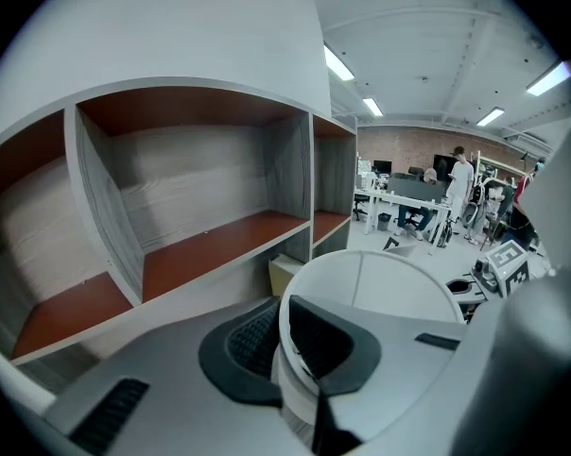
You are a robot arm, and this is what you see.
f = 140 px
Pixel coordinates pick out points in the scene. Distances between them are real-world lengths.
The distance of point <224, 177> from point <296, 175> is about 149 mm.
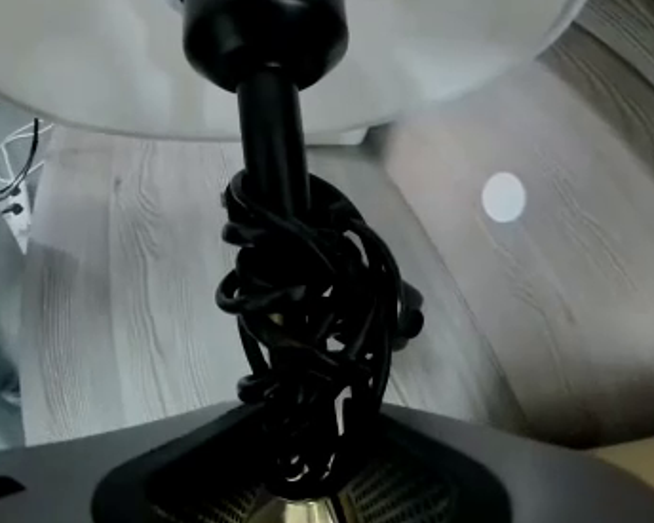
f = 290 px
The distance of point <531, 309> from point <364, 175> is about 271 mm.
